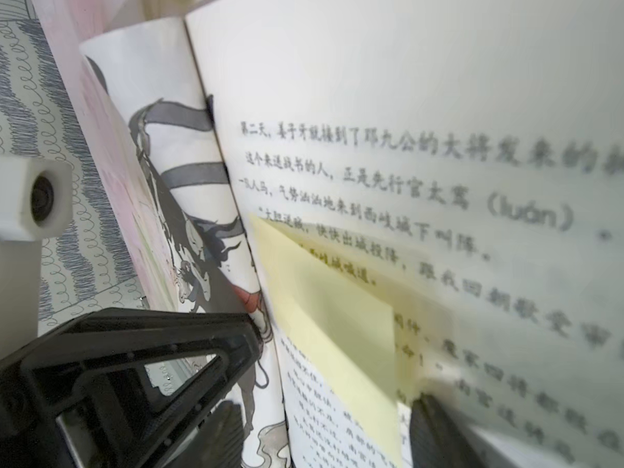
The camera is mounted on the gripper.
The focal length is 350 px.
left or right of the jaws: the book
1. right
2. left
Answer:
1
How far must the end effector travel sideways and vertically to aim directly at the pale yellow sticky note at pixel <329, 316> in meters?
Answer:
Right by 0.001 metres; up by 0.009 metres.
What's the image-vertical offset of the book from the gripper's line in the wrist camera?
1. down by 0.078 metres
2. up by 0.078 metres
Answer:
2
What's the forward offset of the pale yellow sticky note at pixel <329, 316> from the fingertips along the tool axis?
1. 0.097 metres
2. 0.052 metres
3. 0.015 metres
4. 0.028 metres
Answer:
4
